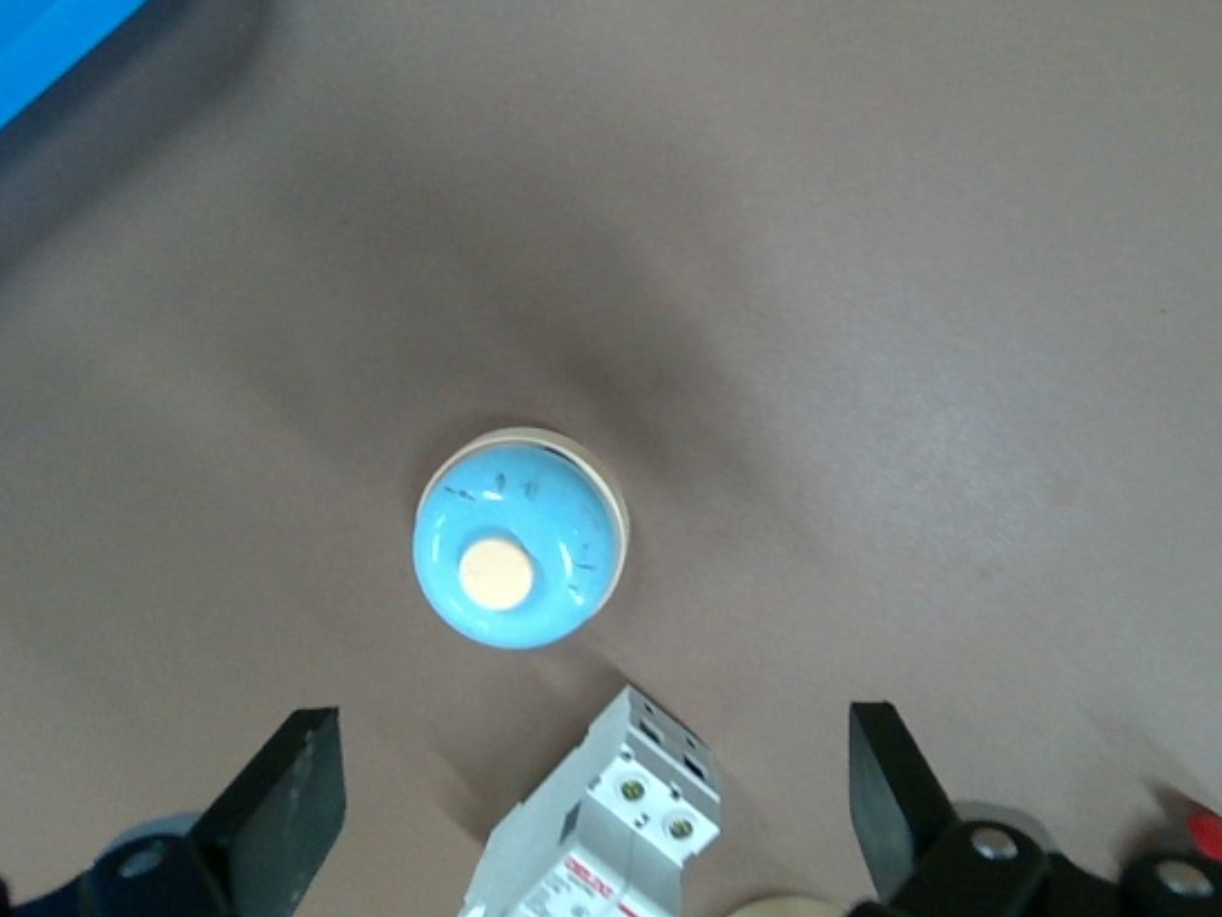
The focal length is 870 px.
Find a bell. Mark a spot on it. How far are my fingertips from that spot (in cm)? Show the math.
Where the fingertips would meet: at (594, 719), depth ~ 16.4 cm
Bell: at (518, 538), depth ~ 23.2 cm
Ahead = object depth - fingertip depth = 23.2 - 16.4 = 6.8 cm
Right of the fingertips ~ -2.5 cm
Down from the fingertips ~ -2.4 cm
Straight-line distance = sqrt(ahead**2 + right**2 + down**2) = sqrt(6.8**2 + (-2.5)**2 + (-2.4)**2) = 7.6 cm
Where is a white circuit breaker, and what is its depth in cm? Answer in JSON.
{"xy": [596, 815], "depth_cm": 23.3}
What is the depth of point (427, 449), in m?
0.270
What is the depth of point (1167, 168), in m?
0.246
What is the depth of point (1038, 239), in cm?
25.1
